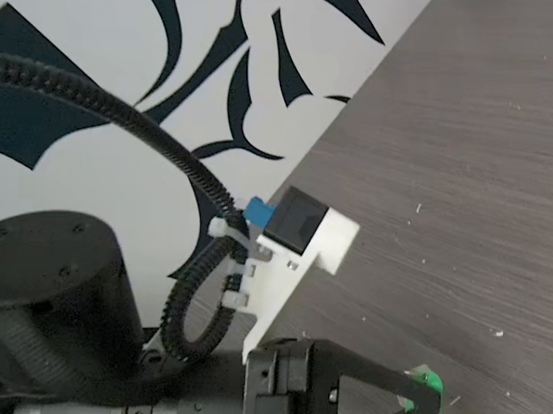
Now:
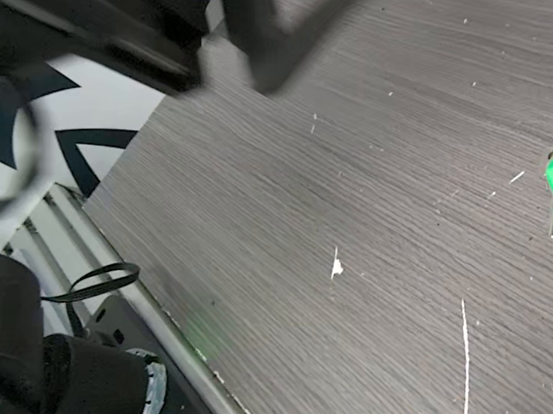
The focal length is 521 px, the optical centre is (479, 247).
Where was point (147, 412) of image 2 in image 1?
out of view
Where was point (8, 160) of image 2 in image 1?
hidden
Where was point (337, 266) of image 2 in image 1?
out of view
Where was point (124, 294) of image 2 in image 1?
out of view
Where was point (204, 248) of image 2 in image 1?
out of view
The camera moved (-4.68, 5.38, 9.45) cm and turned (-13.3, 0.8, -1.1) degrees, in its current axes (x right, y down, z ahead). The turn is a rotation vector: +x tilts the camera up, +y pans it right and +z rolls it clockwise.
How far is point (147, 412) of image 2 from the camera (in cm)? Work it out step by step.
Match in image 1: out of view, so can't triangulate
Estimated depth: about 32.5 cm
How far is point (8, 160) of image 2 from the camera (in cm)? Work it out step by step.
Match in image 1: hidden, so can't triangulate
Estimated depth: about 49.8 cm
